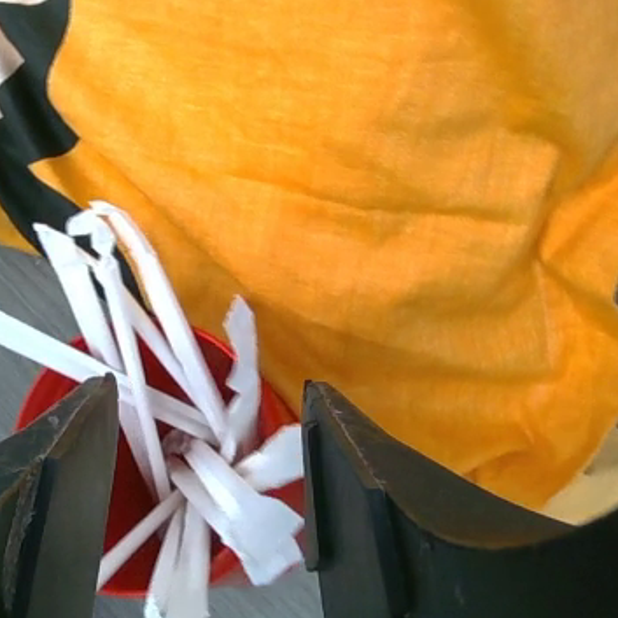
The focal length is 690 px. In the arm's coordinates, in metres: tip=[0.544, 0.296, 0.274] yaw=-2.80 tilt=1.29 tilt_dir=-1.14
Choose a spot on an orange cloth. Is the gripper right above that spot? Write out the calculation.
Orange cloth: pixel (400, 118)
Spot straight below the gripper: (256, 447)
Error right in the picture ≈ 0.050 m
Error up in the picture ≈ 0.111 m
Picture right, in the arm's axes = (cos(yaw), sin(yaw)) = (cos(-2.80), sin(-2.80)) = (-0.942, -0.335)
Picture up, in the arm's axes = (-sin(yaw), cos(yaw)) = (0.335, -0.942)
Move = error right × picture right + error up × picture up = 0.050 × (-0.942, -0.335) + 0.111 × (0.335, -0.942) = (-0.010, -0.121) m
Goal = tip + move = (0.544, 0.296) + (-0.010, -0.121) = (0.534, 0.175) m
Distance to move = √((-0.010)² + (-0.121)²) = 0.121 m
Lined up (within 0.02 m)? 0.121 ≥ 0.02, so no
